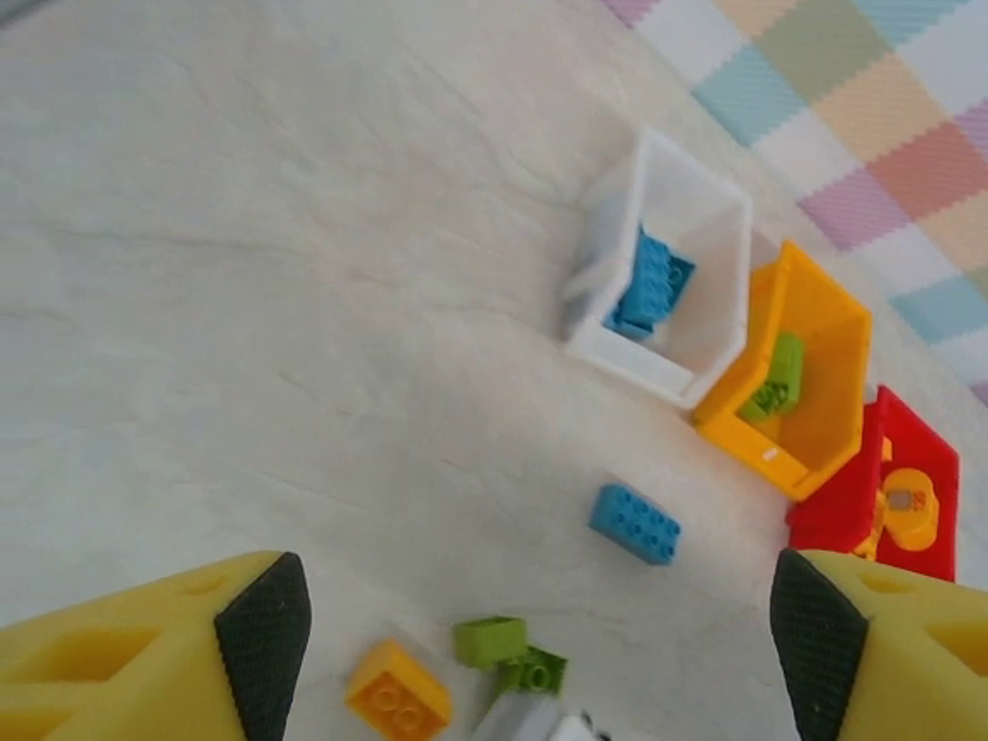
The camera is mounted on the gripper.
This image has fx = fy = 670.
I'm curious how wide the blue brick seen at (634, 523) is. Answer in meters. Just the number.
0.037
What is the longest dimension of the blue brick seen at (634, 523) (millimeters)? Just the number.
67
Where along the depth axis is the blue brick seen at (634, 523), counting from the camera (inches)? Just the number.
18.1
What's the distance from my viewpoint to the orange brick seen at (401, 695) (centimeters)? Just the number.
34.3
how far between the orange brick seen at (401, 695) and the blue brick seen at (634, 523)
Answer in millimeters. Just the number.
189
